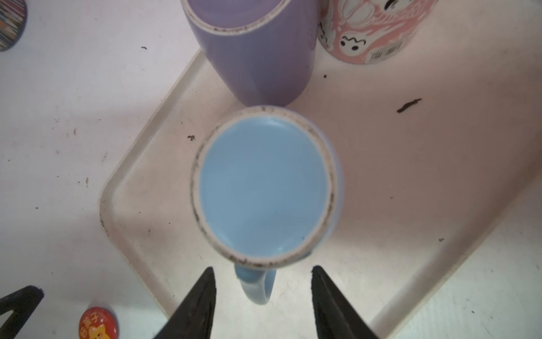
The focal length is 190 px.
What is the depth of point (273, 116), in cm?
7.2
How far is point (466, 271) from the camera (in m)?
0.14
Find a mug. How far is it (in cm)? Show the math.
Position in the image: (268, 184)
Endpoints: (212, 245), (319, 129)
Span in pixels = sqrt((319 - 212)**2 + (245 - 129)**2) = 158 px
Real span ~ 5.8 cm
Depth = focal length * real span / span in pixels = 190 * 5.8 / 158 = 7.0 cm
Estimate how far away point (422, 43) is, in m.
0.16
